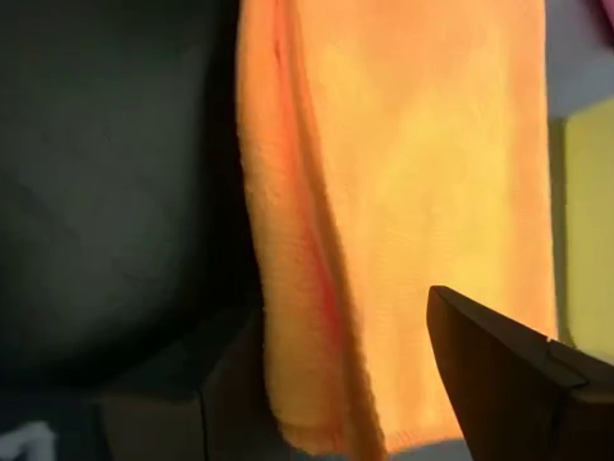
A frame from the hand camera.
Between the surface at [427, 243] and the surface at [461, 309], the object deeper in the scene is the surface at [427, 243].
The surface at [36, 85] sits 8.1 cm from the camera.
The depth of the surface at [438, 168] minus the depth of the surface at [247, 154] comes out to 6.3 cm.
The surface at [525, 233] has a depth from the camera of 20.5 cm.
